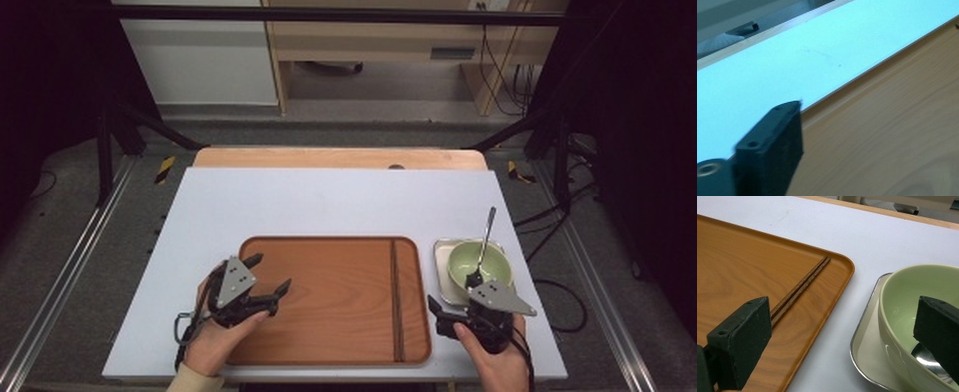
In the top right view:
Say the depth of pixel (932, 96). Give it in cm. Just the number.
21.4
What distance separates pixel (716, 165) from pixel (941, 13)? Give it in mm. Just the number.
368
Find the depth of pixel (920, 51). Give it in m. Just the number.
0.273
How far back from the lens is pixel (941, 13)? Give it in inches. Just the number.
13.4
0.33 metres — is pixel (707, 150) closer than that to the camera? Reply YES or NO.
YES.
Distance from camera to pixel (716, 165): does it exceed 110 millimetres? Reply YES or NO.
NO.
